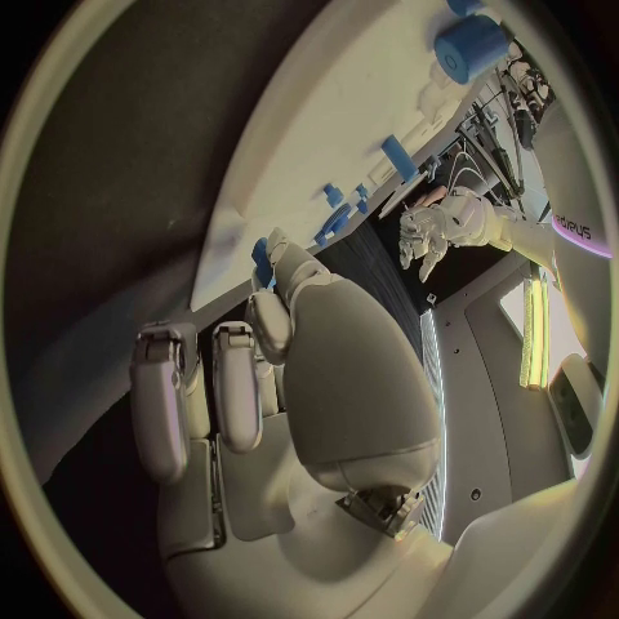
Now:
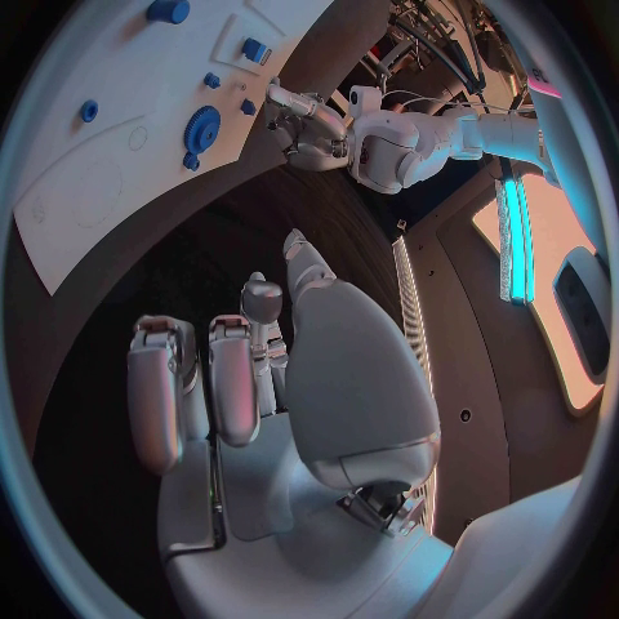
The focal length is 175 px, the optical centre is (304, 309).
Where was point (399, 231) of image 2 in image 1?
[428, 304]
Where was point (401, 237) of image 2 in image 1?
[430, 311]
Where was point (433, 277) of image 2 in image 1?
[458, 356]
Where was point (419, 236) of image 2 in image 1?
[448, 312]
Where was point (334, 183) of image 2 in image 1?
[375, 252]
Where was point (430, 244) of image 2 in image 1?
[457, 322]
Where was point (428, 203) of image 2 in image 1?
[459, 280]
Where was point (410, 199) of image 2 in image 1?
[442, 275]
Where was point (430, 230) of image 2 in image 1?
[458, 307]
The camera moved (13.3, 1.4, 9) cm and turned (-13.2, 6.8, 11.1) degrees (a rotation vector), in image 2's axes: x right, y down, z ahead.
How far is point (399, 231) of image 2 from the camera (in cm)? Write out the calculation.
In image 1: (428, 304)
Lens distortion: too large to triangulate
Estimated depth ≈ 269.5 cm
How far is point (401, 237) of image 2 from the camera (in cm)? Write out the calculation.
In image 1: (430, 311)
Lens distortion: too large to triangulate
Estimated depth ≈ 273.4 cm
